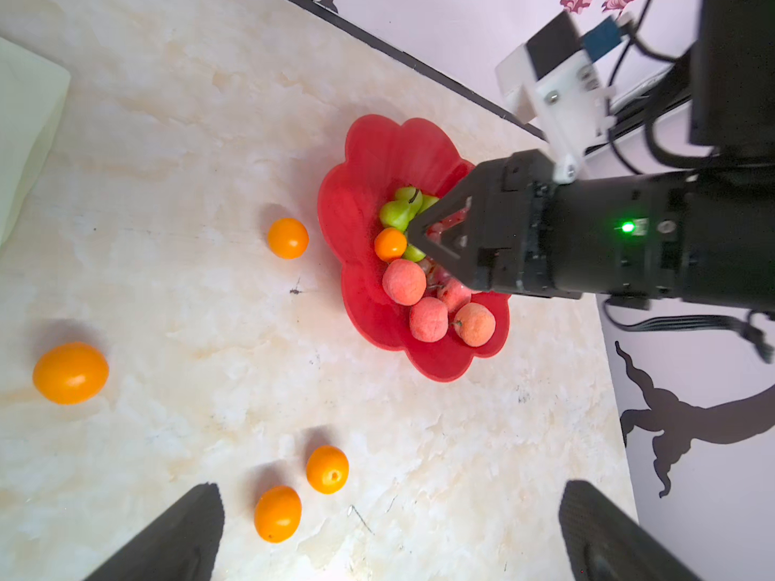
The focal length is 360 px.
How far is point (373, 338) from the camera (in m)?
0.29
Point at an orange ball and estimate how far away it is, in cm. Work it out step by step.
Position in the image: (70, 370)
Endpoints: (57, 347), (84, 400)
Span in pixels = √((84 - 57)² + (400 - 347)²) = 59 px
Real span ≈ 3.1 cm
Distance = focal length · real span / span in pixels = 360 · 3.1 / 59 = 18.9 cm
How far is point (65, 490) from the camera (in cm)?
20.6
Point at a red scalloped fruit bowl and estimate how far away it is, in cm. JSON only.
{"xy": [395, 156], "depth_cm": 37.6}
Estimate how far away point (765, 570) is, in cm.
52.2
